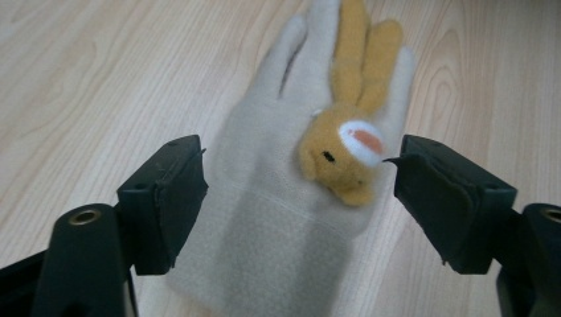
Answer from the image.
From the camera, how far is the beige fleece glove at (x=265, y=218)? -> About 139 mm.
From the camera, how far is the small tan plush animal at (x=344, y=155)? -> About 120 mm.
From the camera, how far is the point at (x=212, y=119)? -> About 182 mm.
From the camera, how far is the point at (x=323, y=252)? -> About 137 mm.
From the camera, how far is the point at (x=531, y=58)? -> About 211 mm.
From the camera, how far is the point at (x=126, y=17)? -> About 209 mm.
